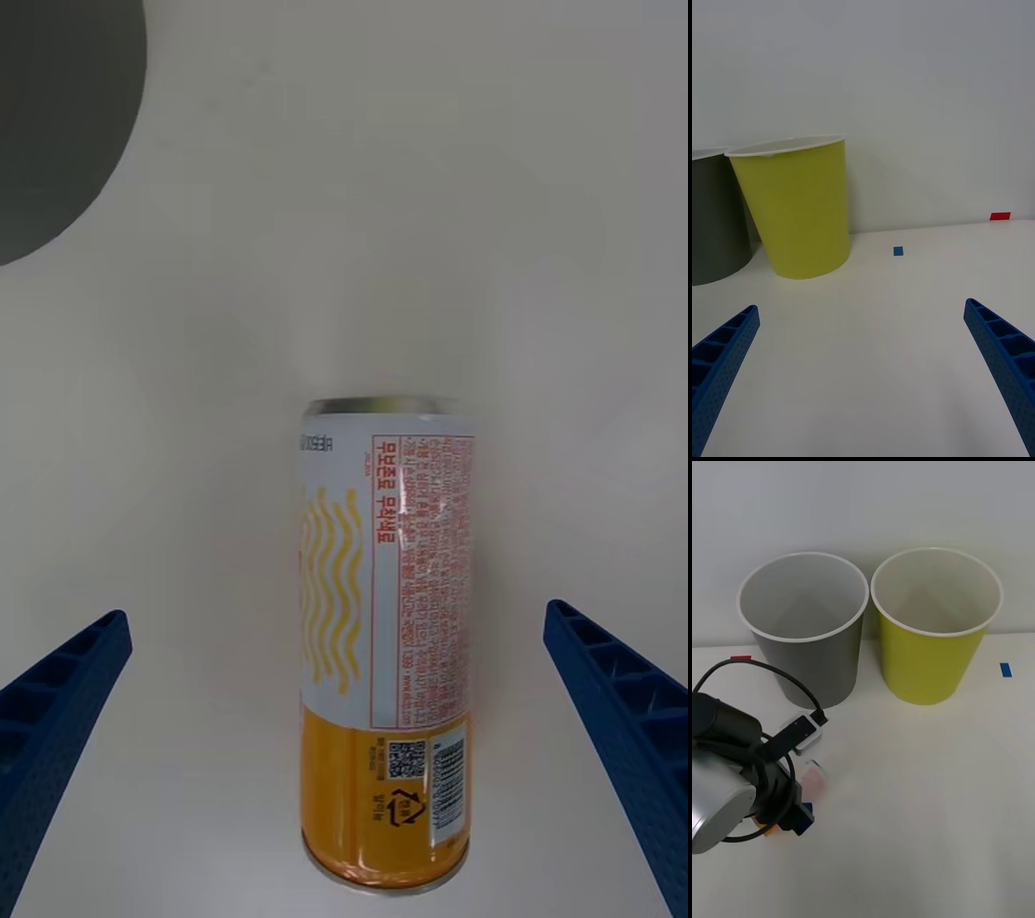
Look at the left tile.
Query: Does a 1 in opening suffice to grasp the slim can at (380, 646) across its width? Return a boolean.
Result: False
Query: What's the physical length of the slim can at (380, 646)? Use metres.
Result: Estimated 0.131 m.
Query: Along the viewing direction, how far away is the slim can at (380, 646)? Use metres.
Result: Somewhere near 0.147 m.
